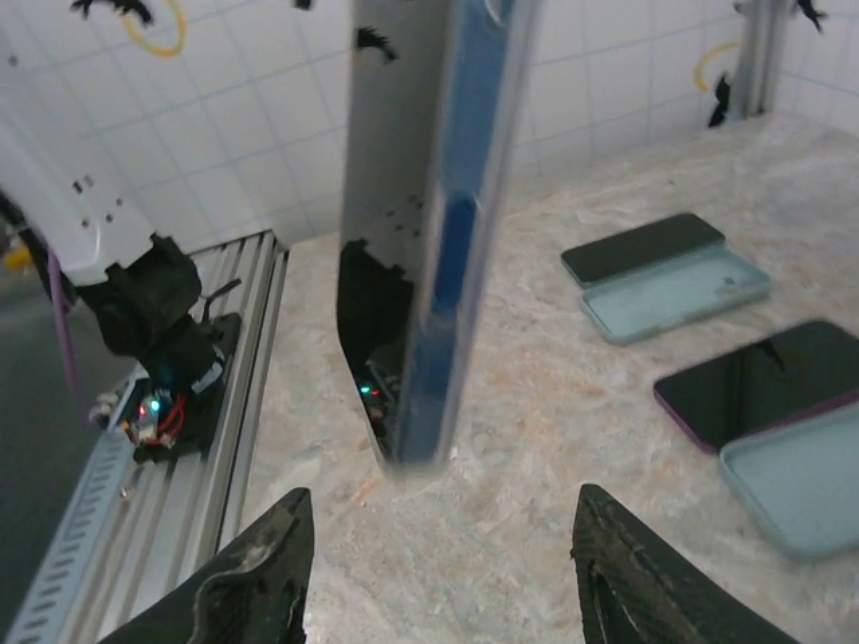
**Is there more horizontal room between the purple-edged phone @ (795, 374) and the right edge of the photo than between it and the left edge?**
No

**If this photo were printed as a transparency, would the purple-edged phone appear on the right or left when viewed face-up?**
Right

